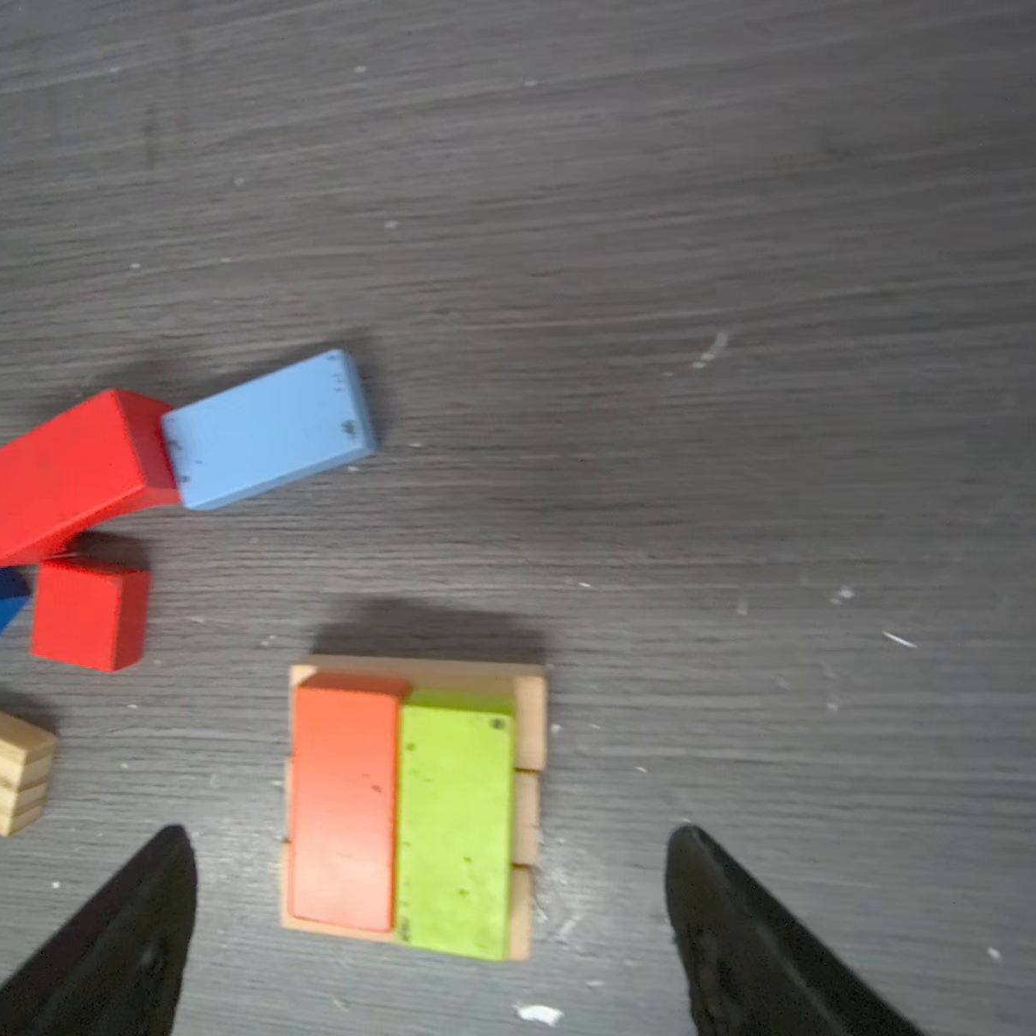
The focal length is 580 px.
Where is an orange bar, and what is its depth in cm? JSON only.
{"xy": [343, 818], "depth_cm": 15.5}
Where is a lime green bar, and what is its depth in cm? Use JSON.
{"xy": [452, 728], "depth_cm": 15.0}
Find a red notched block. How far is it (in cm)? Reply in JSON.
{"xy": [84, 472], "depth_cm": 17.0}
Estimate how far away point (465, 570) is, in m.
0.178
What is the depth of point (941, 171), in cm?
15.0
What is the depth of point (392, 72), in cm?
17.9
